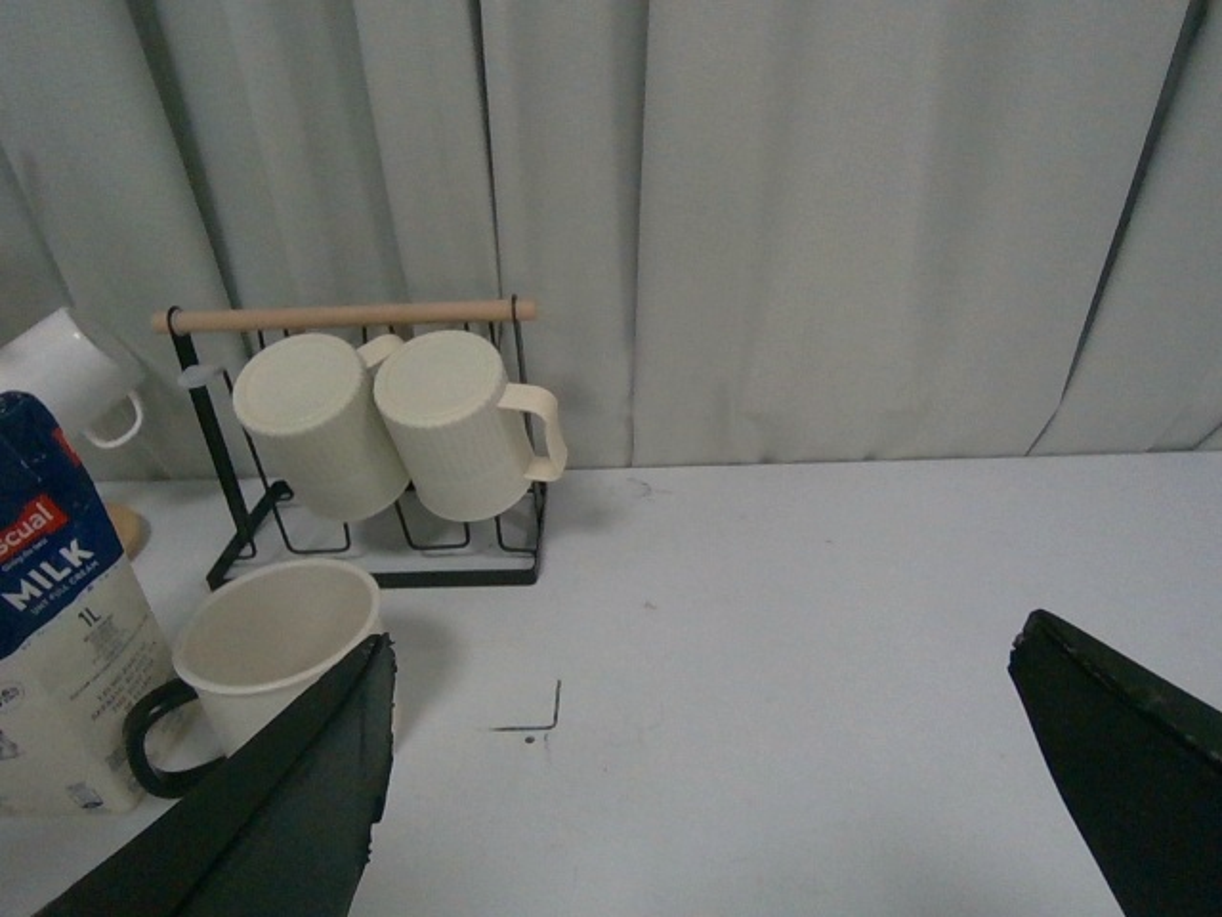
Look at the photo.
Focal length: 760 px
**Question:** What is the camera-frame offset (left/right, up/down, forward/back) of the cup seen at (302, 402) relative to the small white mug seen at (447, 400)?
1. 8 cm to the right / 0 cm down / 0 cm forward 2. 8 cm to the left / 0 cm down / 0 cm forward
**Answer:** 2

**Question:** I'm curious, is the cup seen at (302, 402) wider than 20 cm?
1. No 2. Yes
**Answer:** 1

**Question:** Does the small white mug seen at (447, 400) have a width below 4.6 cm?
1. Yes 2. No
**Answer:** 2

